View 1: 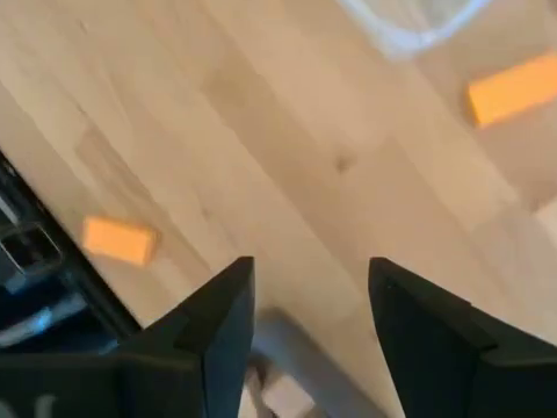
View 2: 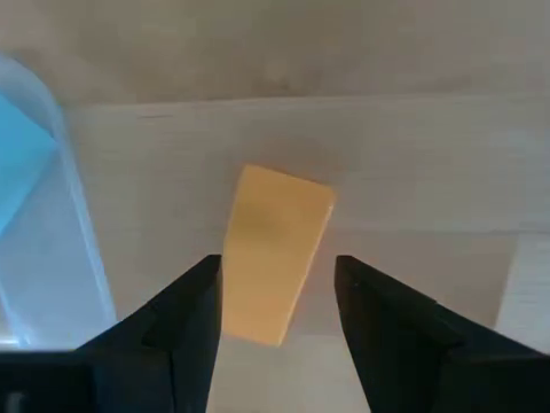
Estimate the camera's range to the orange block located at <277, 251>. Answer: 11.9cm
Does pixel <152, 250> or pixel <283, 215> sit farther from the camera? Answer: pixel <152, 250>
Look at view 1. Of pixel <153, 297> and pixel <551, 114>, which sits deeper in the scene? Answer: pixel <153, 297>
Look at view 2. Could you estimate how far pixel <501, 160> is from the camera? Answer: 11.8cm
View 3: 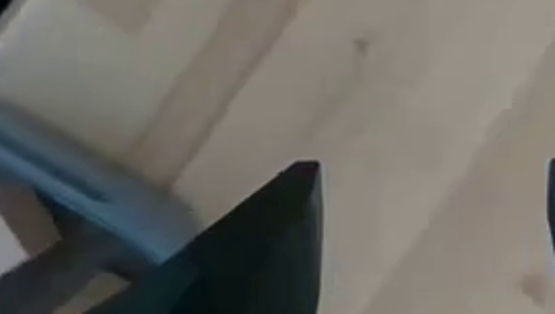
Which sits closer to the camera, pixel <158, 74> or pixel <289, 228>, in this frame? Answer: pixel <289, 228>
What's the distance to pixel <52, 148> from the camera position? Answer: 28.6cm
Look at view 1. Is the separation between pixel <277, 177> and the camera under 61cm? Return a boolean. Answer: true
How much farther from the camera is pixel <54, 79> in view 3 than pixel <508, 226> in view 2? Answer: 16.4cm
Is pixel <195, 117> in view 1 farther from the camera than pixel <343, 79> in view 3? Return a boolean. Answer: true
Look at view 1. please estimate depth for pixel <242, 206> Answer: 32.5cm
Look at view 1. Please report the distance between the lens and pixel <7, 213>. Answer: 33.0cm
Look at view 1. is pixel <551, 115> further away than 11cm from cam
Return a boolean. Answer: true
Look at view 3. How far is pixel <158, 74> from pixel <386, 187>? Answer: 10.6cm
